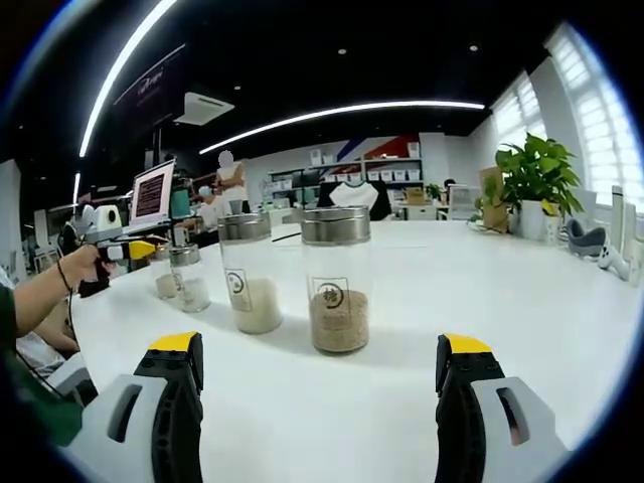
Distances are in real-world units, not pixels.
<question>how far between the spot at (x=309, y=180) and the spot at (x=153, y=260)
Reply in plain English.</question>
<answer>They're about 3.89 m apart.</answer>
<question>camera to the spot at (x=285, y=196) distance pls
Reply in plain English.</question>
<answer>Roughly 5.37 m from the viewpoint.</answer>
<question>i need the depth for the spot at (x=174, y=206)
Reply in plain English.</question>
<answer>Looks like 1.53 m.</answer>
